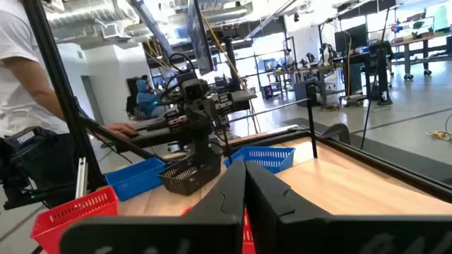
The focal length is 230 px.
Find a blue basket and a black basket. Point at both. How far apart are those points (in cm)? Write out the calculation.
Blue basket: pixel (135, 179), depth ~ 62.4 cm
Black basket: pixel (184, 182), depth ~ 56.3 cm
Offset across the image ~ 14.4 cm
Depth offset = 62.4 - 56.3 = 6.1 cm
Total distance = sqrt(offset across the image**2 + depth offset**2) = sqrt(14.4**2 + 6.1**2) = 15.6 cm
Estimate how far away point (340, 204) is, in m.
0.361
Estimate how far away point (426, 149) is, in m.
2.060
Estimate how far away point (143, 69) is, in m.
4.726
